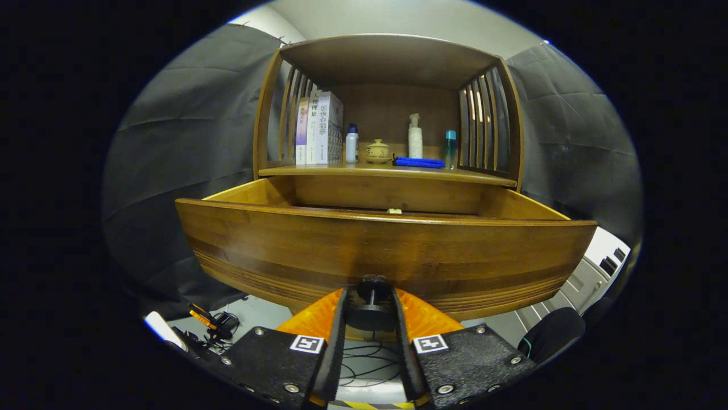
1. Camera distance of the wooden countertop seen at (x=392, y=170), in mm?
about 310 millimeters
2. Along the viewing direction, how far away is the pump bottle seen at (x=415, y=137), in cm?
about 52 centimeters
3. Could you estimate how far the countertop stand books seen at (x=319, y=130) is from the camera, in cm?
about 45 centimeters
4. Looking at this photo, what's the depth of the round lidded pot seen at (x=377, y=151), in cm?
about 51 centimeters
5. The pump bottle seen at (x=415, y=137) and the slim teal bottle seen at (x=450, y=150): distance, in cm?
about 12 centimeters
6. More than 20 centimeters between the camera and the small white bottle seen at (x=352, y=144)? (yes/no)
yes
